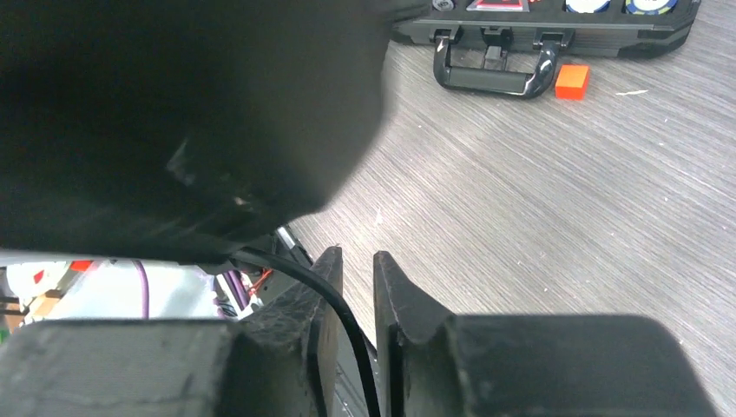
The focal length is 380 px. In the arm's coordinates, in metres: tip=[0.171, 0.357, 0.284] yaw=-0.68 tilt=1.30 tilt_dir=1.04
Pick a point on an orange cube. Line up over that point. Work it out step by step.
Orange cube: pixel (571, 86)
Spot straight below the gripper: (482, 322)
Error right in the picture ≈ 0.120 m
Error up in the picture ≈ 0.221 m
Picture right, in the arm's axes = (cos(yaw), sin(yaw)) = (cos(-0.68), sin(-0.68)) = (0.778, -0.629)
Picture up, in the arm's axes = (-sin(yaw), cos(yaw)) = (0.629, 0.778)
Move = error right · picture right + error up · picture up = 0.120 · (0.778, -0.629) + 0.221 · (0.629, 0.778) = (0.232, 0.096) m
Target = tip + move = (0.171, 0.357) + (0.232, 0.096) = (0.403, 0.453) m
Distance to move = √(0.232² + 0.096²) = 0.251 m
Lined up already (within 0.02 m)? 0.251 ≥ 0.02, so no
